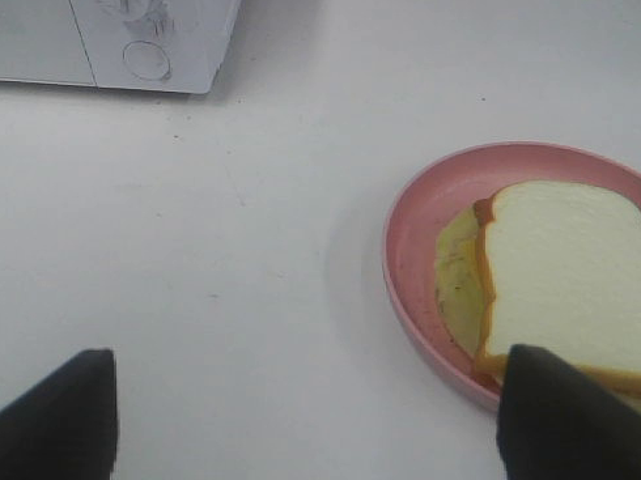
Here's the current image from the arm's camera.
teleop check: sideways distance from claw to the sandwich at <584, 284> in inches? Roughly is fine.
Answer:
right by 6
Looking down the gripper's axis, how far ahead of the tips is the sandwich at <584, 284> in inches? Roughly is fine. Just the number.
Answer:
9
